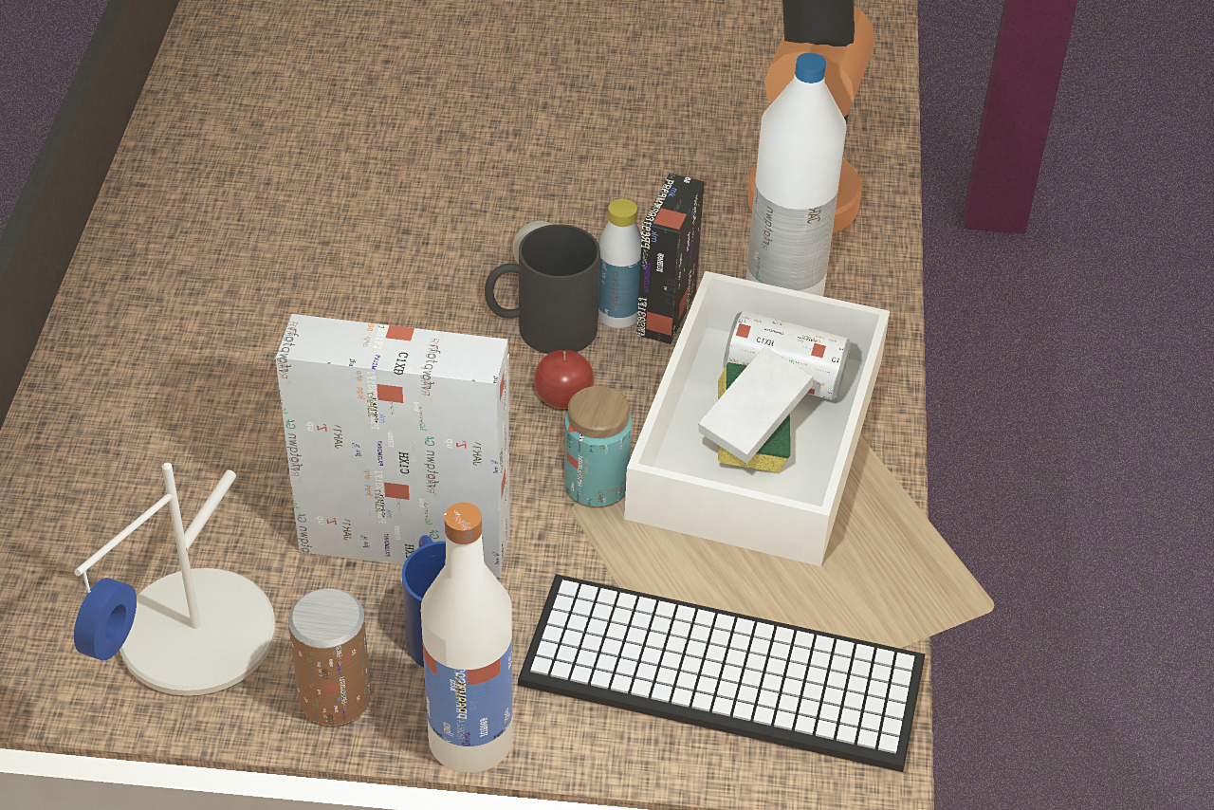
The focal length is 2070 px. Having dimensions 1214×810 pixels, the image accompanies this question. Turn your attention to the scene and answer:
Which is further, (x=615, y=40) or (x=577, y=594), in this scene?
(x=615, y=40)

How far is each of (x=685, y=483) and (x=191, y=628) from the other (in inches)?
19.12

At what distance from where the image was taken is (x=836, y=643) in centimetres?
192.9

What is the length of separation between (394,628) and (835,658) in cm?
41.4

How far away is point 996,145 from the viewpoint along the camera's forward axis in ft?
11.90

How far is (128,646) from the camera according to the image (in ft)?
6.26

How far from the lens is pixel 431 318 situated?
88.56 inches

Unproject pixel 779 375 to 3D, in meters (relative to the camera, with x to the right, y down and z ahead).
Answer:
(0.172, -0.030, 2.065)

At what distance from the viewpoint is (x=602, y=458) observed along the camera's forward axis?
2.01 metres

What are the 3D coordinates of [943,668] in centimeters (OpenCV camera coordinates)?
(49.9, 39.0, 306.6)

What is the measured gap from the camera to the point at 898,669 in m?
1.91

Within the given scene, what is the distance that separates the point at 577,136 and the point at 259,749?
0.93 metres

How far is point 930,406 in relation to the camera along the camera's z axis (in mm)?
3450

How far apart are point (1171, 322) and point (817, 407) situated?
5.386ft

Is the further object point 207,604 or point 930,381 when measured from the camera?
point 930,381

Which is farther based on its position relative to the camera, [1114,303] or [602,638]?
[1114,303]

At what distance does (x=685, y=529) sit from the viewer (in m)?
2.04
